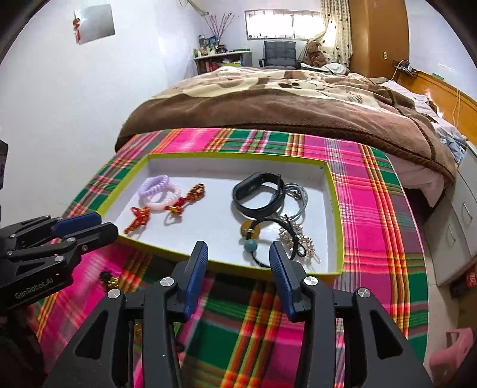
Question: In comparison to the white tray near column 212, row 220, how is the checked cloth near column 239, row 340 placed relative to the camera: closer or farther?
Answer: closer

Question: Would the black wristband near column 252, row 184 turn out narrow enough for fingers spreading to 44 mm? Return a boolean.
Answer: false

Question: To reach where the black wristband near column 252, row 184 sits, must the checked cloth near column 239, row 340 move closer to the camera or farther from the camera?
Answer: farther

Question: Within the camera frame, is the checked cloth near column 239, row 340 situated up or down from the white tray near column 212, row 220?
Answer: down

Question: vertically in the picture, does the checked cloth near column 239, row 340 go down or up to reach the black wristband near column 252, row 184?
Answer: up

